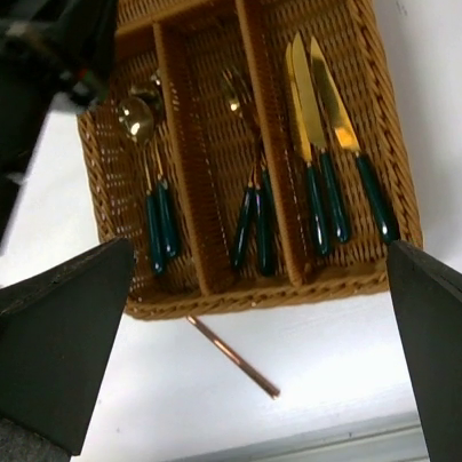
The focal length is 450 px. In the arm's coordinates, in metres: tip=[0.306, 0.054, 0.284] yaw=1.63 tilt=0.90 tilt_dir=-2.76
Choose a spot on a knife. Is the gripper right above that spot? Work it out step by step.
Knife: at (383, 213)
Spot straight below the gripper: (381, 208)
Error right in the picture ≈ 0.002 m
Error up in the picture ≈ -0.004 m
Picture right, in the arm's axes = (cos(yaw), sin(yaw)) = (cos(1.63), sin(1.63)) = (-0.059, 0.998)
Picture up, in the arm's axes = (-sin(yaw), cos(yaw)) = (-0.998, -0.059)
Move = error right * picture right + error up * picture up = 0.002 * (-0.059, 0.998) + (-0.004) * (-0.998, -0.059) = (0.004, 0.002) m
Target = tip + move = (0.306, 0.054) + (0.004, 0.002) = (0.310, 0.056) m
Length of the move = sqrt(0.004^2 + 0.002^2) = 0.004 m
Lined up (within 0.02 m)? 0.004 < 0.02, so yes
